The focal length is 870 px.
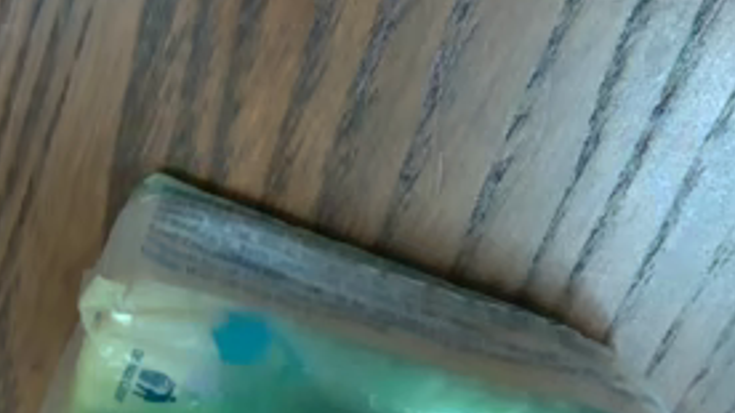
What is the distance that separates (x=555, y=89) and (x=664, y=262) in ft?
0.103

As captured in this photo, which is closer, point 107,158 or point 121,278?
point 121,278

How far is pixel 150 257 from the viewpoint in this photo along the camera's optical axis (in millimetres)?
94

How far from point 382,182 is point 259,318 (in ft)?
0.097

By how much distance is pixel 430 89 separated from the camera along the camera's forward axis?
0.358 feet

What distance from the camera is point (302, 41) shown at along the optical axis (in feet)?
0.348

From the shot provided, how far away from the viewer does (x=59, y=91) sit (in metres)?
0.107

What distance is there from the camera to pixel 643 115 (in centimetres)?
11.2

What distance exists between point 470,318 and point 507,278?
0.041 feet

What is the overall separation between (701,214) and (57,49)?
8.6 centimetres

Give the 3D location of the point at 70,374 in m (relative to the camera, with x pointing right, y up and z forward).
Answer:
(-0.031, -0.018, 0.093)

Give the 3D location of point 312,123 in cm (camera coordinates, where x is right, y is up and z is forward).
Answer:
(-0.7, 1.0, 11.0)

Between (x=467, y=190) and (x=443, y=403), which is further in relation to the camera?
(x=467, y=190)

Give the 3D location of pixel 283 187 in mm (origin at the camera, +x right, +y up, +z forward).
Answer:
(-11, 2, 114)

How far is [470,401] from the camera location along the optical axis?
9.5 centimetres

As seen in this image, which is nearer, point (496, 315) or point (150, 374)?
point (150, 374)

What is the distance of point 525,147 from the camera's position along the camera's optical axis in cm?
11.3

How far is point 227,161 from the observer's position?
0.367 feet

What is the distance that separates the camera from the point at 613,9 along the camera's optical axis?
0.106 meters

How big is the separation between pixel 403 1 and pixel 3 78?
48 mm

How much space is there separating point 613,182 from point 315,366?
0.050 m
